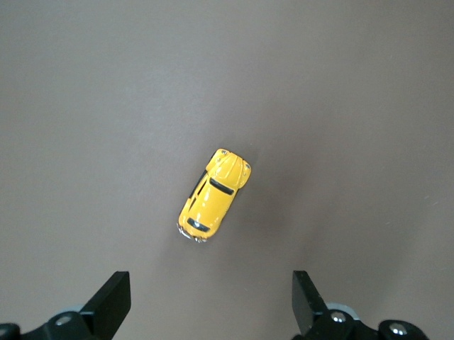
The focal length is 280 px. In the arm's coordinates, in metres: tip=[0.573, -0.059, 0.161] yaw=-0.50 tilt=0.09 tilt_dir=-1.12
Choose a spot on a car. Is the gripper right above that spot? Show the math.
Car: pixel (213, 194)
Spot straight below the gripper: (210, 214)
Gap right in the picture ≈ 0.004 m
Gap up in the picture ≈ 0.022 m
Picture right, in the arm's axes = (cos(yaw), sin(yaw)) = (cos(-0.50), sin(-0.50)) = (0.878, -0.479)
Picture up, in the arm's axes = (-sin(yaw), cos(yaw)) = (0.479, 0.878)
Move = gap right × picture right + gap up × picture up = 0.004 × (0.878, -0.479) + 0.022 × (0.479, 0.878) = (0.014, 0.017) m
Goal = tip + move = (0.573, -0.059) + (0.014, 0.017) = (0.587, -0.042) m
Distance to move = √(0.014² + 0.017²) = 0.022 m
Lined up (within 0.02 m)? 0.022 ≥ 0.02, so no
